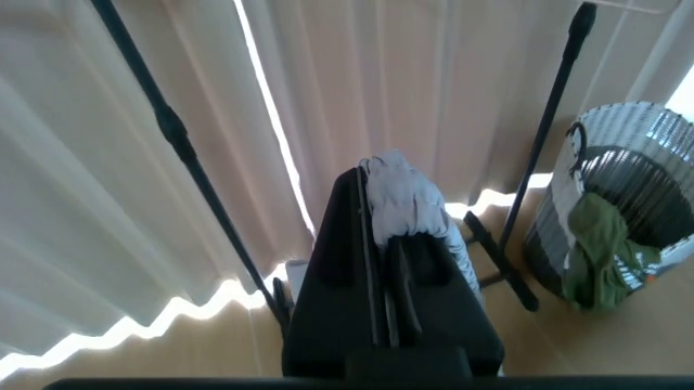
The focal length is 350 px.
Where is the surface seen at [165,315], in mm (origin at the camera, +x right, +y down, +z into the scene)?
(-612, 417, 1213)

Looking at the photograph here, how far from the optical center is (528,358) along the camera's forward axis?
3.308 ft

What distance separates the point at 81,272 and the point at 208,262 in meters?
0.33

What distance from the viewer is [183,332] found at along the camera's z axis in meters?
1.19

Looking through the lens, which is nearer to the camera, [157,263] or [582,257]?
[582,257]

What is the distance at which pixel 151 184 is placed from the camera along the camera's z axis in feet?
2.79

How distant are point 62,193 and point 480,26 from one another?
103.5cm

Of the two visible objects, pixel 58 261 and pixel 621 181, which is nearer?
pixel 58 261

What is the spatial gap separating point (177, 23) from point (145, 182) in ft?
1.24

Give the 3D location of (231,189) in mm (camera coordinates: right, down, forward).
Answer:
(-302, -14, 955)

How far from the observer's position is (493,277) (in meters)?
1.16

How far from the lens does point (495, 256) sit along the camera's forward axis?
1199 millimetres

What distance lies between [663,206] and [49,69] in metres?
1.47

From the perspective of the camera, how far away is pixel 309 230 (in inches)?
43.73

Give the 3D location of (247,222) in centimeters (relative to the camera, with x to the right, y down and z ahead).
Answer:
(-28.9, 8.5, 106.8)

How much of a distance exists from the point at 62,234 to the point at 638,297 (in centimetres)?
161.3

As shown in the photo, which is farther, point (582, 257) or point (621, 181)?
point (621, 181)

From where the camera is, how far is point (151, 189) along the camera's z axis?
85.5 centimetres

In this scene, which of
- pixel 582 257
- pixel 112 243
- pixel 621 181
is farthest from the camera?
pixel 621 181

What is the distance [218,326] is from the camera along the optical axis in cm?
118.5

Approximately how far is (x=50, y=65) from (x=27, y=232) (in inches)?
17.12

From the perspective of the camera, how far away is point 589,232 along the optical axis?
0.76m

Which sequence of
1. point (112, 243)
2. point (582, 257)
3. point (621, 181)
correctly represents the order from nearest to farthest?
point (582, 257)
point (112, 243)
point (621, 181)
